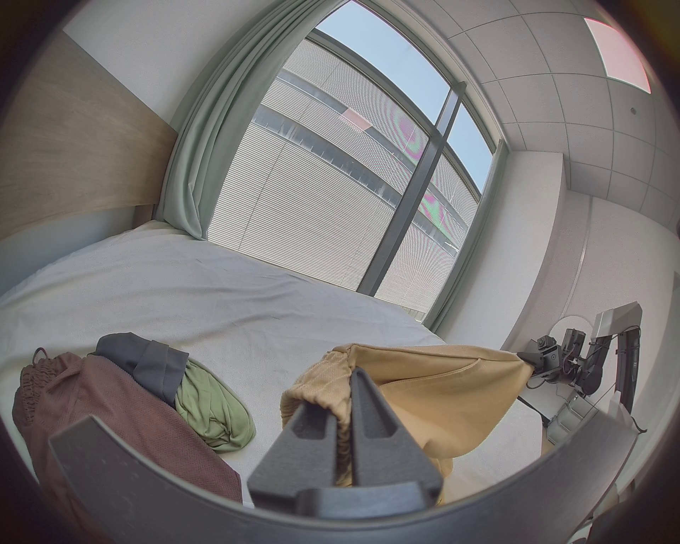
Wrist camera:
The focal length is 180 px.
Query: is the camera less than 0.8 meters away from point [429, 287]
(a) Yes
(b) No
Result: (b) No
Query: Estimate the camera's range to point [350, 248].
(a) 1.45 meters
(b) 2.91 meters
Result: (a) 1.45 meters
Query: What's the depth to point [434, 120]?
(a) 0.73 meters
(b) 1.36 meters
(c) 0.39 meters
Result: (b) 1.36 meters
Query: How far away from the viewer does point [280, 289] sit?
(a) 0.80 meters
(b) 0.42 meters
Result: (a) 0.80 meters
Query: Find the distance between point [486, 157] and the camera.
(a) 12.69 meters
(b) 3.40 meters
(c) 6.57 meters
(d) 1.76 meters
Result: (d) 1.76 meters
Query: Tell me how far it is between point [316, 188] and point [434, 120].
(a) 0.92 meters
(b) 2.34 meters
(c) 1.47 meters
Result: (c) 1.47 meters
